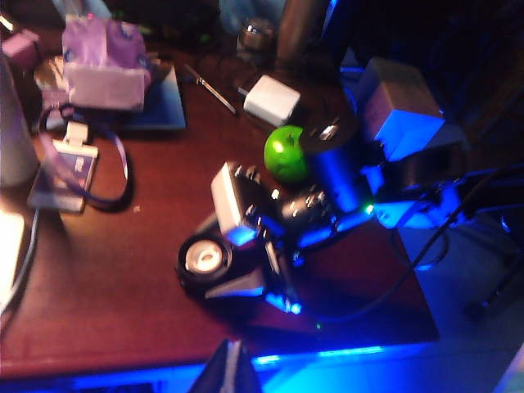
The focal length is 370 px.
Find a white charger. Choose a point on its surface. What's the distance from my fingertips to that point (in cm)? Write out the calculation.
Where the fingertips would meet: at (232, 346), depth ≈ 9.5 cm
White charger: at (272, 100), depth ≈ 63.4 cm
Ahead = object depth − fingertip depth = 63.4 − 9.5 = 53.9 cm
Right of the fingertips ≈ 1.5 cm
Down from the fingertips ≈ -20.4 cm
Total distance = √(ahead² + right² + down²) = √(53.9² + 1.5² + (-20.4)²) = 57.7 cm
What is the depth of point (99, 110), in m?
0.54
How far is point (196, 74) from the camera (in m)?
0.66
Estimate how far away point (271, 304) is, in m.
0.45
